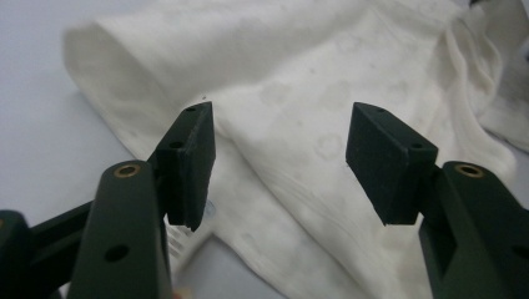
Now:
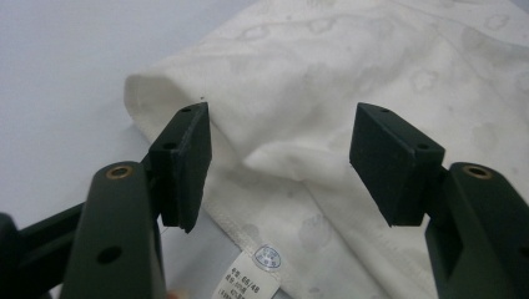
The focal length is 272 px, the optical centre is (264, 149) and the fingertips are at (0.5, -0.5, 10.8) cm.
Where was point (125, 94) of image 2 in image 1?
[64, 52]
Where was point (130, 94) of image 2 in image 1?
[70, 53]
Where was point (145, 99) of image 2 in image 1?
[87, 60]
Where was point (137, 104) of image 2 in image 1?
[79, 66]
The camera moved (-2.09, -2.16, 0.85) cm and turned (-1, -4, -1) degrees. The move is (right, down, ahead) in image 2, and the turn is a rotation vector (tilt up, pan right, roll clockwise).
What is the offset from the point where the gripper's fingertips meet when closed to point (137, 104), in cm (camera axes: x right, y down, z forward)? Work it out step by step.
Same point in image 1: (79, 66)
Lens distortion: small
Corrected for the turn = (79, 66) rotated by (1, 4, 1) degrees = (106, 62)
Shift in y = 62 - 104 = -42 px
Pixels from centre = 62 - 149 = -87 px
Depth = (focal length * move down - pixels from centre * move ahead) / shift = (272 * (-2.16) - (-87) * 0.85) / (-42) = (-587.52 - (-73.95)) / (-42) = -513.57 / (-42) = 12.2 cm
Right of the camera = (x - centre x) * depth / focal length = (137 - 264) * 12.2 / 272 = -5.7 cm
Down from the camera = (y - centre y) * depth / focal length = (104 - 149) * 12.2 / 272 = -2.0 cm
Offset = (right, down, depth) - fingertips = (-5.7, -2.0, 12.2) - (0.5, -0.5, 10.8) = (-6.2, -1.5, 1.4) cm
Between the fingers? no
